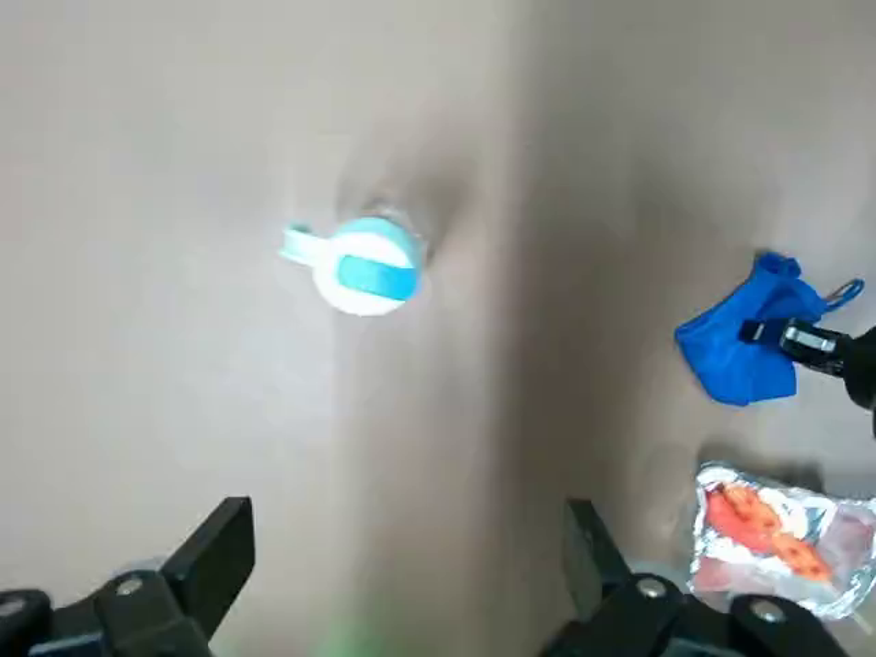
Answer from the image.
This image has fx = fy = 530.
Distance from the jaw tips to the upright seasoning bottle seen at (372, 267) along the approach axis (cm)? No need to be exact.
19 centimeters
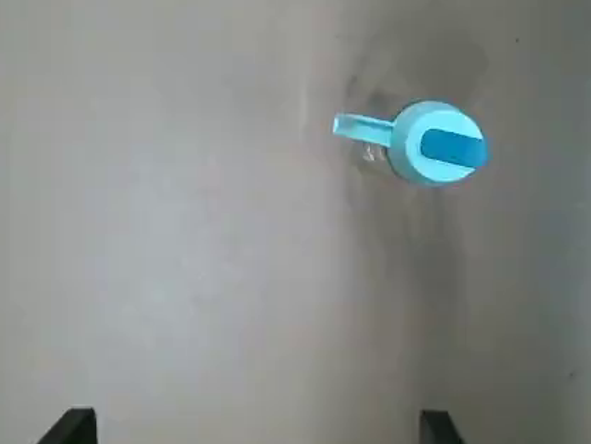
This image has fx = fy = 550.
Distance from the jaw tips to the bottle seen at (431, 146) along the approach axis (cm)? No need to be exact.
26 centimeters
